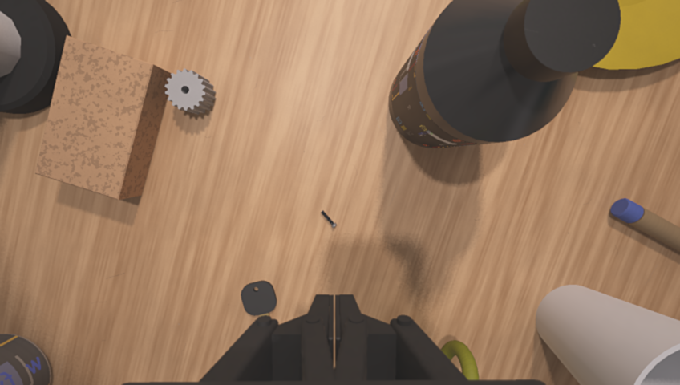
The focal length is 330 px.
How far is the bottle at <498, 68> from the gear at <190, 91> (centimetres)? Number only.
19.4
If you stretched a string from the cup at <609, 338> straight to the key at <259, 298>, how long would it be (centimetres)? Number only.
23.2
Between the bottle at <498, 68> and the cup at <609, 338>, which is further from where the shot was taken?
cup
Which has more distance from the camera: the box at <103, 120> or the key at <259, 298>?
key
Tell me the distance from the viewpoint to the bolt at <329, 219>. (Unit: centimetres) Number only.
25.4
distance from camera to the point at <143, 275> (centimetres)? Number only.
26.2
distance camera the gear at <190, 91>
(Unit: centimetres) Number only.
22.7
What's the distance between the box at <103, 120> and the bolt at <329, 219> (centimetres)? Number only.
16.9
